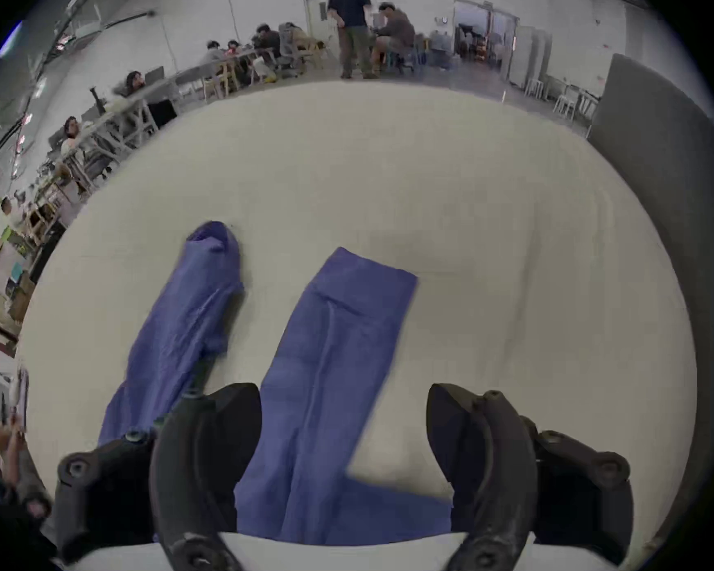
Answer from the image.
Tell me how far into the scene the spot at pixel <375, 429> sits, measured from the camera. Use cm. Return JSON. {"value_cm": 14.8}
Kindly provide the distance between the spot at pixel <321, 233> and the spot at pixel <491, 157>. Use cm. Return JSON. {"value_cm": 34.7}
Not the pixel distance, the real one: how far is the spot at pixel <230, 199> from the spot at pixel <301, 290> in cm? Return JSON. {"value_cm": 19.9}
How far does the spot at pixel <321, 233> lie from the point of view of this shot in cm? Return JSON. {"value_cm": 24.5}
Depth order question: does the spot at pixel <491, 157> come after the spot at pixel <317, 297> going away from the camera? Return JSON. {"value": true}
